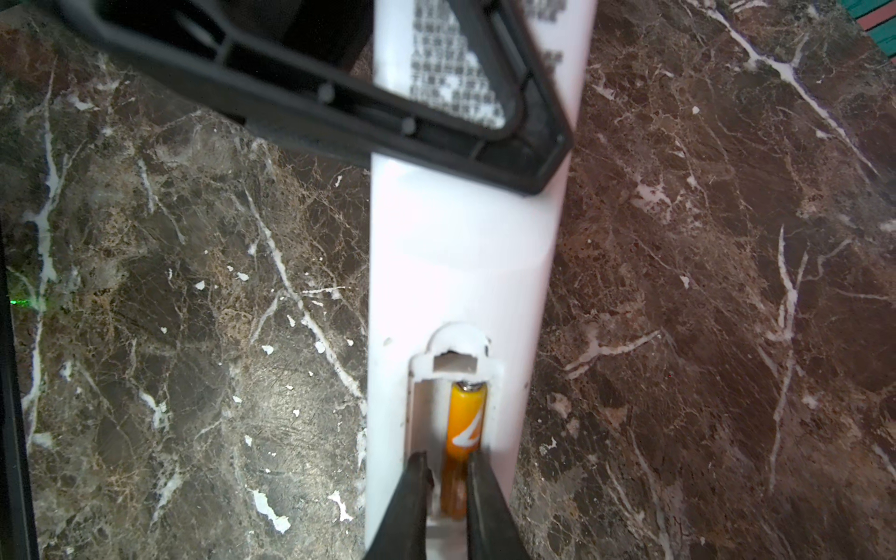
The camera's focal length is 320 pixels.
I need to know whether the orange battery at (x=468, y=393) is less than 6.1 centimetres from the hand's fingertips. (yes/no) yes
